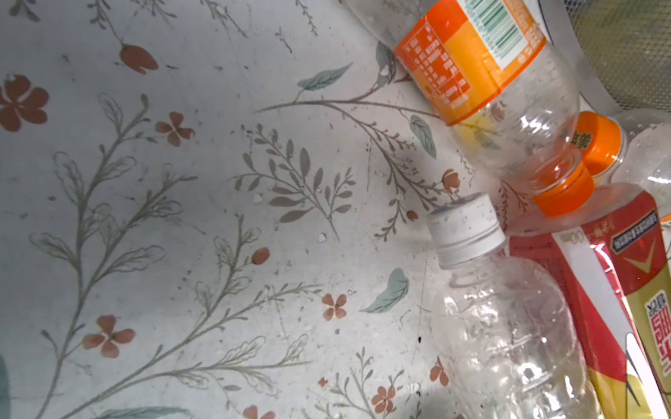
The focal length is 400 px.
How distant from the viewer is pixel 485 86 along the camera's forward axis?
6.43 inches

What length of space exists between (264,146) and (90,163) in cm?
6.0

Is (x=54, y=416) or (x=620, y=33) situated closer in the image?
(x=54, y=416)

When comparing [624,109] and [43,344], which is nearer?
[43,344]

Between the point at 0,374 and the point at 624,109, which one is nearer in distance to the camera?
the point at 0,374

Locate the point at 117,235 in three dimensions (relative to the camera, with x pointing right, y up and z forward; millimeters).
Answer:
(-77, -10, 165)

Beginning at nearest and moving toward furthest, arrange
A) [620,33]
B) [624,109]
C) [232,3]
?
1. [232,3]
2. [620,33]
3. [624,109]

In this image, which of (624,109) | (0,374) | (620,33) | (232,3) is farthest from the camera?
(624,109)

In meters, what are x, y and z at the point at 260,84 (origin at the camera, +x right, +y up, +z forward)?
(-0.030, 0.049, 0.187)

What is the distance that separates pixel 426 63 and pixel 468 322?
104 mm

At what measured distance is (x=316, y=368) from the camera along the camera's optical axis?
18.0 centimetres

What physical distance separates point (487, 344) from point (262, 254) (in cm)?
10.1

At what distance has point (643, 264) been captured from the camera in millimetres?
161

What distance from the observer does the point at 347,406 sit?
181 millimetres

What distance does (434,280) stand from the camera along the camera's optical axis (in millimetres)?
202

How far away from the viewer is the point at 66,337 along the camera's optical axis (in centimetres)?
15.7

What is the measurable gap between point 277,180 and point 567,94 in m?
0.133

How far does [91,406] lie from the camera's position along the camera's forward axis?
0.156 m

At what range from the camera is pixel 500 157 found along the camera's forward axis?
7.02 inches

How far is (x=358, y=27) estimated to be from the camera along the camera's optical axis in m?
0.205

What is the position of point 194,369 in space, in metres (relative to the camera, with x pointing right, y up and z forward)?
(-0.054, -0.059, 0.166)

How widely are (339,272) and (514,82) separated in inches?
4.30

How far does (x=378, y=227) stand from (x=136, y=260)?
0.099m
